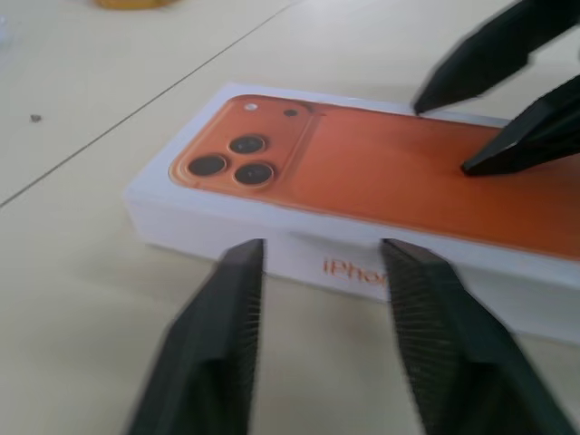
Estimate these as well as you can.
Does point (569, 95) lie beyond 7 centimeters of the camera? Yep.
